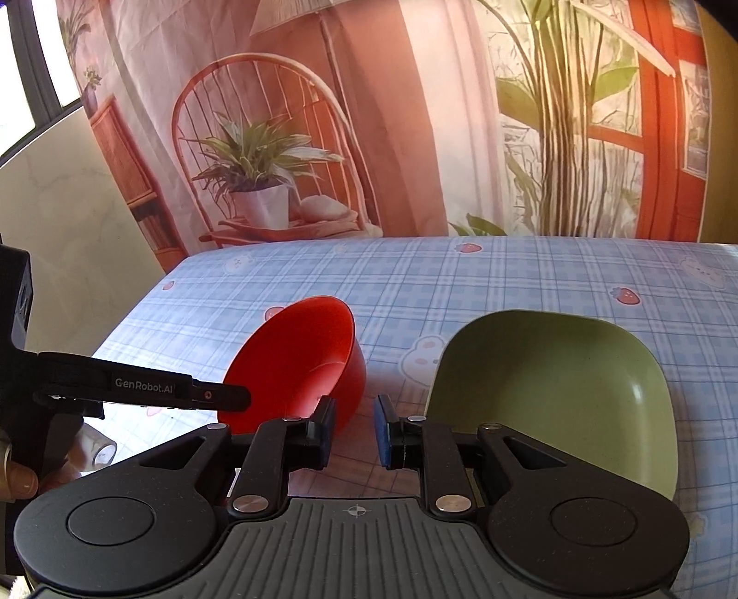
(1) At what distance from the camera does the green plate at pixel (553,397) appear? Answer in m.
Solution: 0.192
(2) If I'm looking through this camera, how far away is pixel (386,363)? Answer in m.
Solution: 0.273
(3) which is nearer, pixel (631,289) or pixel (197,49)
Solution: pixel (631,289)
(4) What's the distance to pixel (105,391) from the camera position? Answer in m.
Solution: 0.130
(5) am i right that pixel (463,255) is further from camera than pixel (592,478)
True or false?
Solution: True
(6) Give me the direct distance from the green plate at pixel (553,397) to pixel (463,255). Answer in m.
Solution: 0.206
